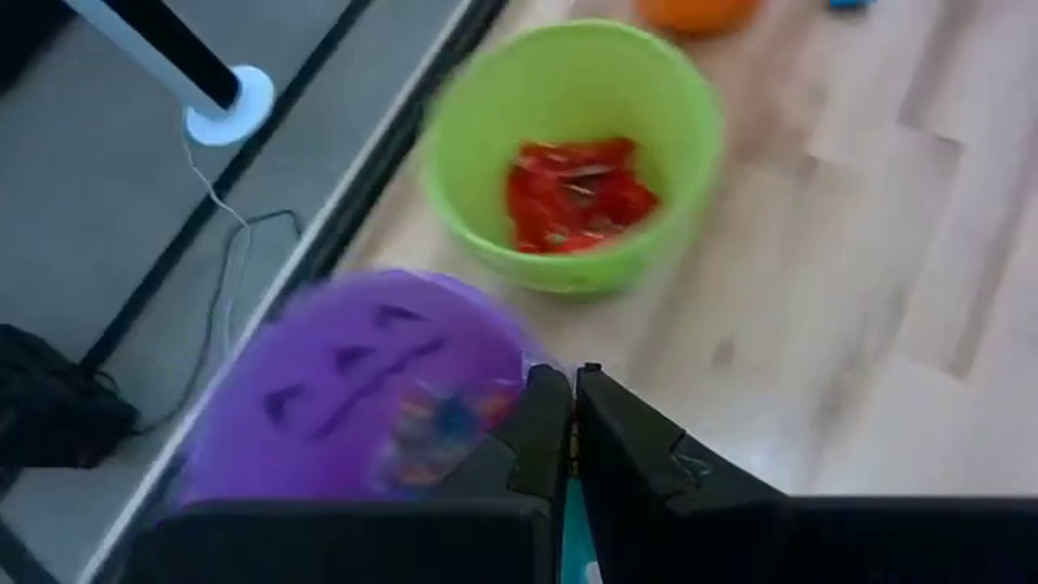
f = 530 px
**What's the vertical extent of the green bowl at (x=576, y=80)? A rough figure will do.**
115 millimeters.

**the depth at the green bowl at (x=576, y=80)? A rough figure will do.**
320 millimeters.

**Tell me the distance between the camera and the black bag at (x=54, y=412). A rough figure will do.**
1207 millimeters.

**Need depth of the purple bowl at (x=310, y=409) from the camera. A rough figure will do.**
294 millimeters.

